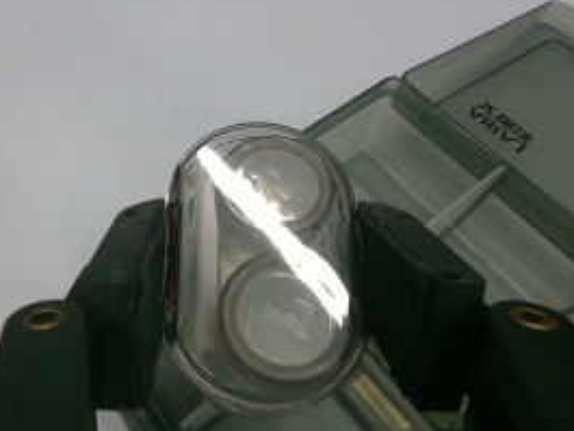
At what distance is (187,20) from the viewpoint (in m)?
0.238

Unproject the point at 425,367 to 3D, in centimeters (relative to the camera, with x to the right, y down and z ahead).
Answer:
(2.1, 2.3, 7.6)

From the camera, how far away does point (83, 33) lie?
0.736ft

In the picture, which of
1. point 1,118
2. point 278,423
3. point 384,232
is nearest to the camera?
point 384,232

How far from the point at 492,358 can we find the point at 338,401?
0.100 meters

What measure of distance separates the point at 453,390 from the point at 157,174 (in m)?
0.145

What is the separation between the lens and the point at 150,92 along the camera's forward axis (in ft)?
0.695

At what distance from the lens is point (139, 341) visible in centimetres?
6.9

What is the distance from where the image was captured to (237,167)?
88 millimetres

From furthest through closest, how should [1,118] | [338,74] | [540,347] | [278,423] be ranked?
1. [338,74]
2. [1,118]
3. [278,423]
4. [540,347]

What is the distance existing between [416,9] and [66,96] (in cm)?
18.8

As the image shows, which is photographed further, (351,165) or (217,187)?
(351,165)

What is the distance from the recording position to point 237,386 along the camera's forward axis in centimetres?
7.2

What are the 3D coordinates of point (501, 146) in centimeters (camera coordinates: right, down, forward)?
(8.7, -2.9, 20.6)

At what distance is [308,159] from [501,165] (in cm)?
9.2

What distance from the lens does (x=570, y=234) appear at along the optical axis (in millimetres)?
157

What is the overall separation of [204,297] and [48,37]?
0.674 feet

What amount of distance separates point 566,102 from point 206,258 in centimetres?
21.0

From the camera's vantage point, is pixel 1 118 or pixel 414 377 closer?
pixel 414 377

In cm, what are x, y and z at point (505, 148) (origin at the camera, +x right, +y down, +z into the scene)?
(8.8, -2.8, 20.6)

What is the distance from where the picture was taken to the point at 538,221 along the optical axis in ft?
0.538

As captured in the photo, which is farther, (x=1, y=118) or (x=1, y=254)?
(x=1, y=118)

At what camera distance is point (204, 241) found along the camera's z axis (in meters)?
0.081
